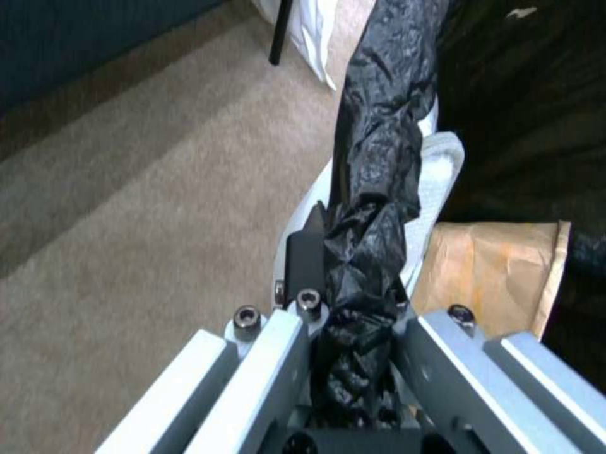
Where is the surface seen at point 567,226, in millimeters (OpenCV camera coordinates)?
(162, 0, 185)

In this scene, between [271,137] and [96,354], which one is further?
[271,137]

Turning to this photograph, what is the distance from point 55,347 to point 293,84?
1.847 ft

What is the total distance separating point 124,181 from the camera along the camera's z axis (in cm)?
47.7

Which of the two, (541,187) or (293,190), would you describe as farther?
(293,190)

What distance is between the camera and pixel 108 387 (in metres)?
0.366

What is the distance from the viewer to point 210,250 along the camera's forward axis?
1.568 ft

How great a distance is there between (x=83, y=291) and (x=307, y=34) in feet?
1.852

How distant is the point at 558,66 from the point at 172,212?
1.539 feet

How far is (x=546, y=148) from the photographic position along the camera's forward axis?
0.645ft

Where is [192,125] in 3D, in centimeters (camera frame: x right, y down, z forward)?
(-19.9, -13.9, 56.4)

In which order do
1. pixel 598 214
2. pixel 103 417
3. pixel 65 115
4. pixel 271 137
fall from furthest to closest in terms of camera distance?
pixel 271 137
pixel 65 115
pixel 103 417
pixel 598 214

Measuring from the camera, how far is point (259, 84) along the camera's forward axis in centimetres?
66.7

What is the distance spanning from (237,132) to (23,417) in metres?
0.431

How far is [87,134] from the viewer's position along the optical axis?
19.19 inches

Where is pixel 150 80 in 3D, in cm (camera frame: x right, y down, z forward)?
(-28.2, -20.6, 57.5)

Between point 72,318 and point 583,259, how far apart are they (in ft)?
1.642

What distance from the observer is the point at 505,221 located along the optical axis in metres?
0.217

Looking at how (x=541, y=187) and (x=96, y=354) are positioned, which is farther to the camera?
(x=96, y=354)

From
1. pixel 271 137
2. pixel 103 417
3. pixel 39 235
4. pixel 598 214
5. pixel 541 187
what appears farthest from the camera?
pixel 271 137

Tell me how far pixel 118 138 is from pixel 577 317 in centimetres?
58.8

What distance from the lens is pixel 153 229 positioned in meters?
0.462

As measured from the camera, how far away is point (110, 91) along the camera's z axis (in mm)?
535
